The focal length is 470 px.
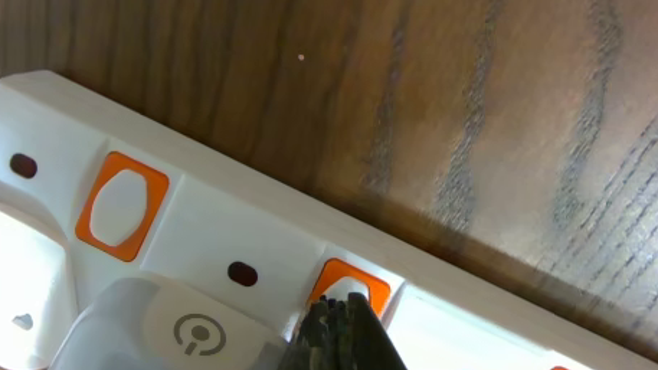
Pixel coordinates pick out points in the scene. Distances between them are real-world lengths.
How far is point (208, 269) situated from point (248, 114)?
39 millimetres

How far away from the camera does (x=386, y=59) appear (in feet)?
0.345

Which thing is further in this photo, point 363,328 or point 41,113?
point 41,113

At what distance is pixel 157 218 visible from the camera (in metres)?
0.105

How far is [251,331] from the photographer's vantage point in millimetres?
92

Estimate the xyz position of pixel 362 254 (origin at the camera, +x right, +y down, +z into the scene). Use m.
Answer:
(0.007, 0.015, 0.107)

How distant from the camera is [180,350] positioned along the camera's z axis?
0.268ft

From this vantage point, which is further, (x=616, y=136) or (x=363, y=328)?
(x=616, y=136)

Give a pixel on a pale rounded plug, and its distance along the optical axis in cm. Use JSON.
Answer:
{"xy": [151, 339], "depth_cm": 8.2}

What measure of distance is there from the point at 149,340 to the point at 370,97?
69 millimetres

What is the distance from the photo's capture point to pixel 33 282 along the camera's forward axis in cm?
11.0

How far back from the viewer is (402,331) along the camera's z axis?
104mm

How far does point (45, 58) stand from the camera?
0.395 feet

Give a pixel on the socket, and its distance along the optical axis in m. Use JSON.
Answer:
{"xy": [209, 219], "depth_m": 0.105}

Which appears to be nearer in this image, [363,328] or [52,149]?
[363,328]

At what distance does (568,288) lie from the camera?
4.66 inches

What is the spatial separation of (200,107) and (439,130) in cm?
6.0

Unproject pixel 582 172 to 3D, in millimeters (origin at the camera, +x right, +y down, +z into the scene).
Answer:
(58, -3, 107)

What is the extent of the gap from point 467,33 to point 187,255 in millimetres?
79
